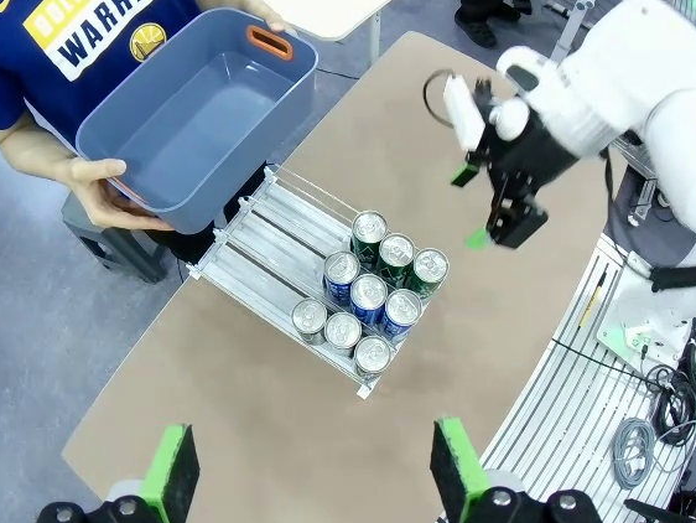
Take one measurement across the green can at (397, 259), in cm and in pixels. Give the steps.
Physical size ≈ 4.6 cm
Edges: (380, 256), (411, 263)
Size in the image = sqrt((411 - 380)^2 + (263 - 256)^2) = 32 px
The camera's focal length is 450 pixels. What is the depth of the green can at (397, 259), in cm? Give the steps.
Depth = focal length * physical size / size in the image = 450 * 4.6 / 32 = 64.7 cm
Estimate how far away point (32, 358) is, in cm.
168.9
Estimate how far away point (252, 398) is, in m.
0.725
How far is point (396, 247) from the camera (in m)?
0.625
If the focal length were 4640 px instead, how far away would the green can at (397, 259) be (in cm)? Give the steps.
Depth = focal length * physical size / size in the image = 4640 * 4.6 / 32 = 667.0 cm
